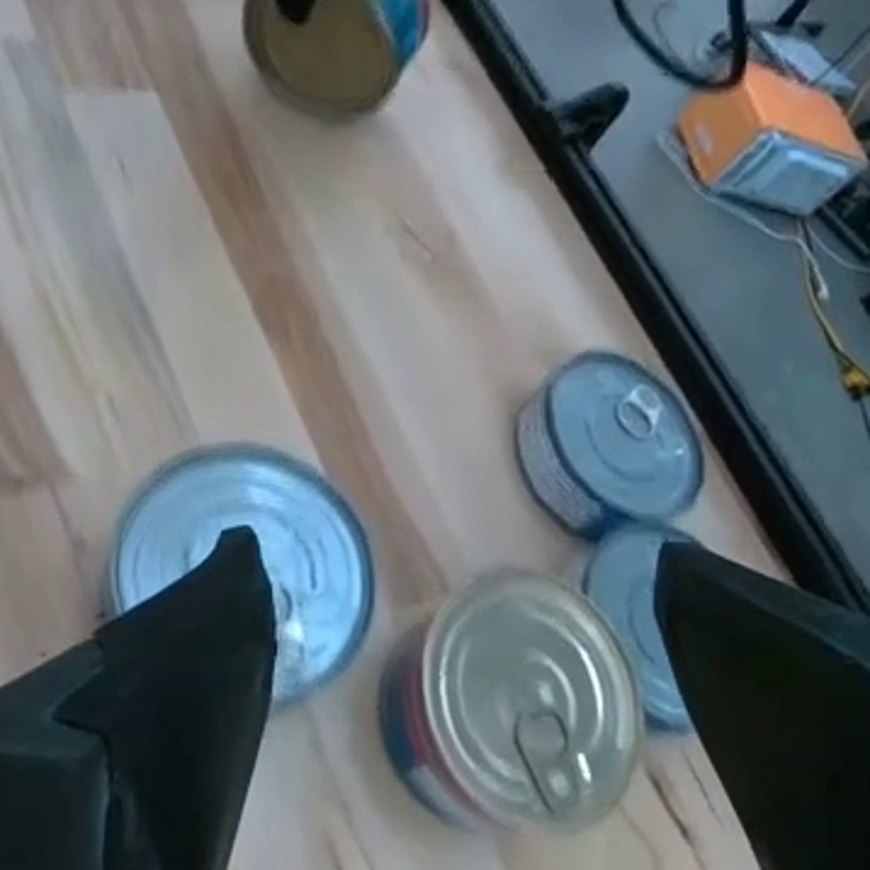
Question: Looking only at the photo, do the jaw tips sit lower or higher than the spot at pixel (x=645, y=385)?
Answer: In the photo, the jaw tips appear lower than the spot at pixel (x=645, y=385).

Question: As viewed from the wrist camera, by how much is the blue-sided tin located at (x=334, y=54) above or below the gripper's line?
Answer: It's 9.6 cm up.

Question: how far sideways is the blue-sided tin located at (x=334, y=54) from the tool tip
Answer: Close to 4.7 cm left.

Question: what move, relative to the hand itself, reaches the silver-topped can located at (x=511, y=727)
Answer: 2.3 cm right, 12.2 cm down and 10.9 cm forward from the fingertips.

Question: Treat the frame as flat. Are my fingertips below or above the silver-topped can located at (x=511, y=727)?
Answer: The fingertips appear above the silver-topped can located at (x=511, y=727) in the frame.

